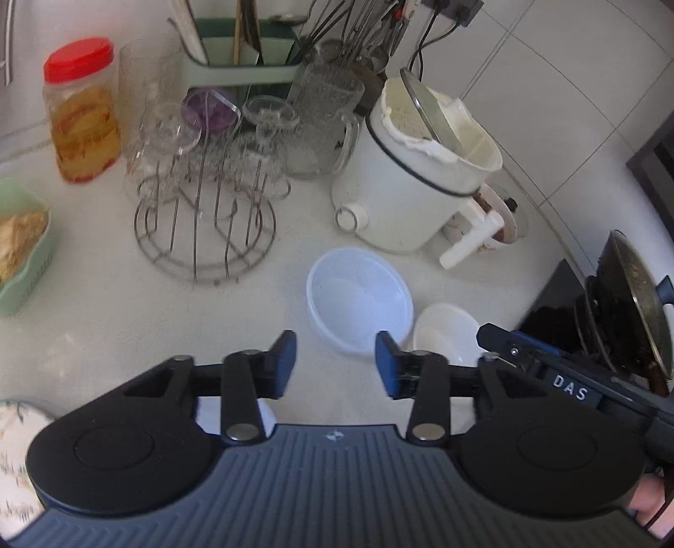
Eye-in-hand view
- farther target (point [252, 219], point [98, 433]): point [252, 219]
- distance point [252, 219] to point [309, 291]: 13cm
- point [242, 313] distance to camera: 31cm
- camera depth of point [309, 291]: 30cm
- point [452, 164] distance from lens: 30cm
- viewer distance to point [161, 170]: 26cm
- point [242, 313] to point [504, 274] straight line: 46cm
